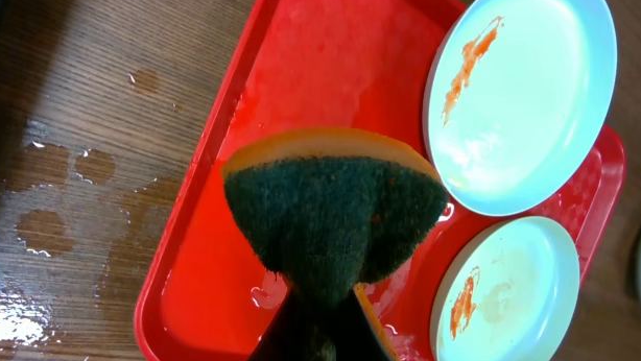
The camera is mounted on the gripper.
From the sponge at (333, 220), how far is the point at (110, 105)? A rough figure will do. Reply in plain English.

Measured point to point, the sponge at (333, 220) and the point at (110, 105) are 7 in apart.

The point at (110, 105) or the sponge at (333, 220), which one's closer? Reply in plain English.

Comparing the sponge at (333, 220) with the point at (110, 105), the nearer to the camera is the sponge at (333, 220).

Depth to the point at (173, 329), please. A rough figure will do. Reply in plain English.

The point at (173, 329) appears at a camera distance of 8 in.

Guess how far the point at (389, 255) is from the lens. A rough figure will do. Reply in plain English.

The z-distance from the camera to the point at (389, 255) is 3 in.

Depth of the point at (484, 45) from the viewer? A rough figure will do. Reply in plain English.

The camera depth at the point at (484, 45) is 10 in.

please estimate depth for the point at (152, 30)
A rough figure will do. Reply in plain English.

Measured from the camera, the point at (152, 30) is 7 in away.

depth of the point at (50, 25)
A rough figure will do. Reply in plain English.

The point at (50, 25) sits 7 in from the camera.

